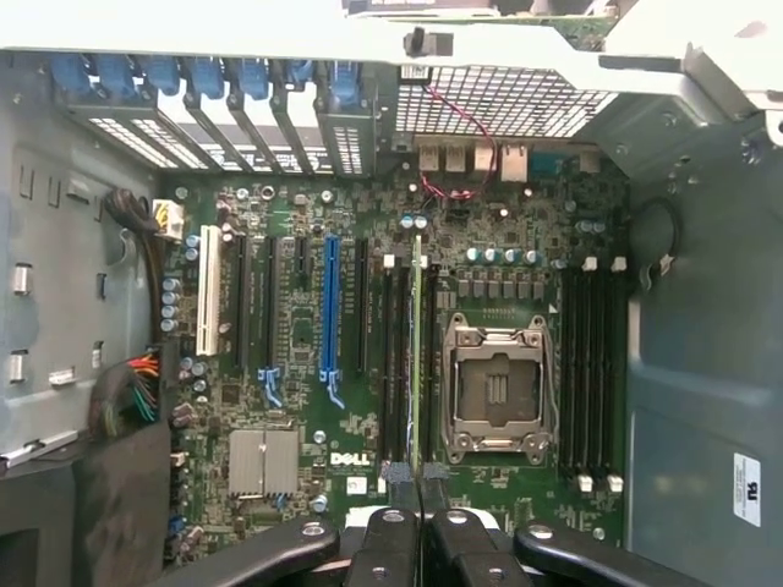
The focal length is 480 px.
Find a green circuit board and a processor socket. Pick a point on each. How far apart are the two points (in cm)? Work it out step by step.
Green circuit board: pixel (502, 292), depth: about 33.7 cm
Processor socket: pixel (493, 400), depth: about 33.3 cm
Offset across the image: about 7.5 cm
Depth offset = 33.7 - 33.3 = 0.4 cm
Straight-line distance = sqrt(offset across the image^2 + depth offset^2) = sqrt(7.5^2 + 0.4^2) = 7.5 cm
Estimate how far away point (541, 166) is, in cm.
33.7
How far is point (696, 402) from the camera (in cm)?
26.7
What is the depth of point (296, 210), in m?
0.337
